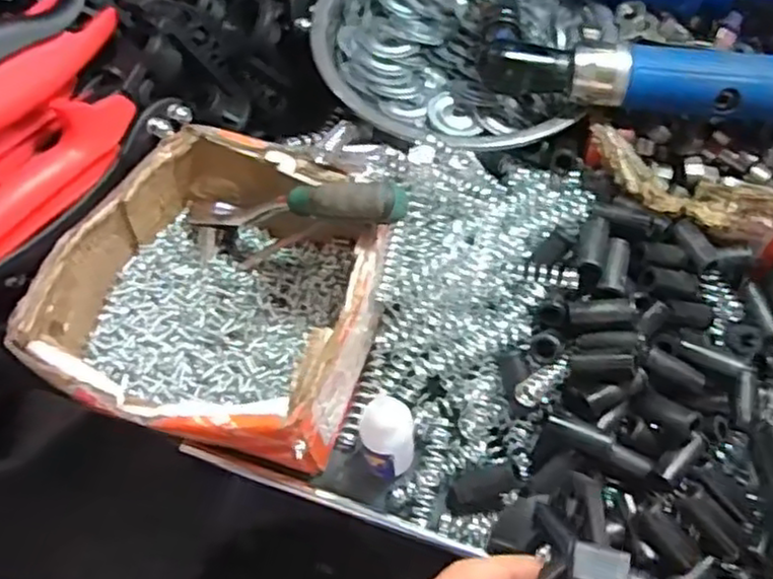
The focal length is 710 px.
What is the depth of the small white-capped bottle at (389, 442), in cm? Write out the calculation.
Edges: (388, 394), (388, 480)
True size ≈ 4.2 cm
Size in pixels = 480 - 394 = 86 px
Depth = focal length · true size / size in pixels = 710 · 4.2 / 86 = 34.7 cm
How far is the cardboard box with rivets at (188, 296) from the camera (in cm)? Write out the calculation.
Edges: (53, 247), (370, 353)
True size ≈ 17.5 cm
Size in pixels = √((370 - 53)² + (353 - 247)²) = 334 px
Depth = focal length · true size / size in pixels = 710 · 17.5 / 334 = 37.2 cm
